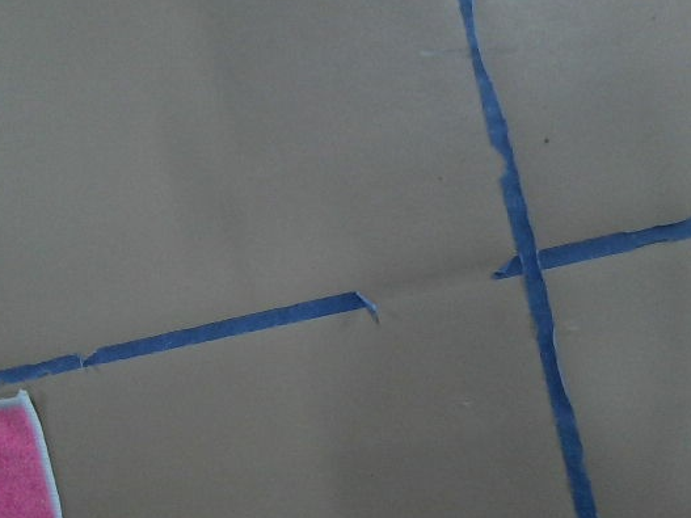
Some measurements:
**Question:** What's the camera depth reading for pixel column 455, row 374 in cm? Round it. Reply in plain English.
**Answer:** The distance from the camera to pixel column 455, row 374 is 32 centimetres.

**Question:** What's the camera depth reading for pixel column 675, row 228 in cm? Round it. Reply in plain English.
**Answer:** The distance from the camera to pixel column 675, row 228 is 29 centimetres.

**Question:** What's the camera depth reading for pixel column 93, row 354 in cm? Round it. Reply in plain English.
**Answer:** The distance from the camera to pixel column 93, row 354 is 37 centimetres.

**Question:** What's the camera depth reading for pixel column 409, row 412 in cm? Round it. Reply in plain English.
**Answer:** The distance from the camera to pixel column 409, row 412 is 32 centimetres.

